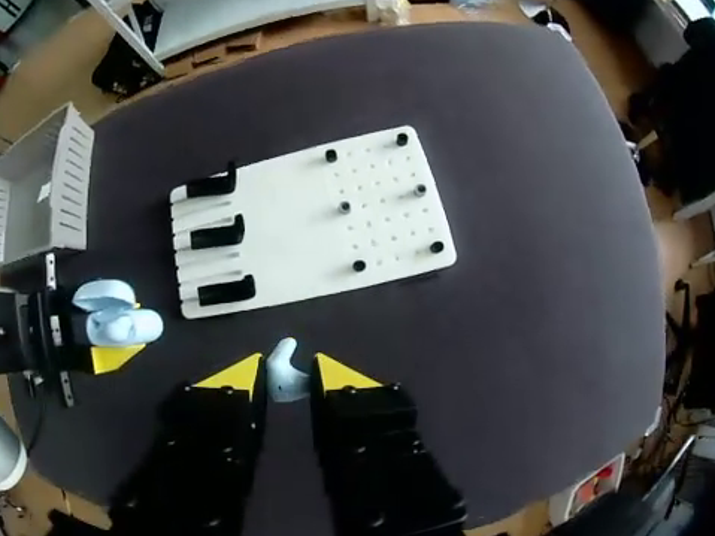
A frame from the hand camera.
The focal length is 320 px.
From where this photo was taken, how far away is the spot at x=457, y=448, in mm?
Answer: 296
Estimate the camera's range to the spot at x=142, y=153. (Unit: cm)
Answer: 33.9
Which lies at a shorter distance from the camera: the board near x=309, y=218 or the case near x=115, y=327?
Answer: case
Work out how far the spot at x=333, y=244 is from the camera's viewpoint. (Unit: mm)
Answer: 314
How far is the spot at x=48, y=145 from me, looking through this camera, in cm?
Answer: 32.1
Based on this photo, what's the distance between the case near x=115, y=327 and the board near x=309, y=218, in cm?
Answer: 21.6
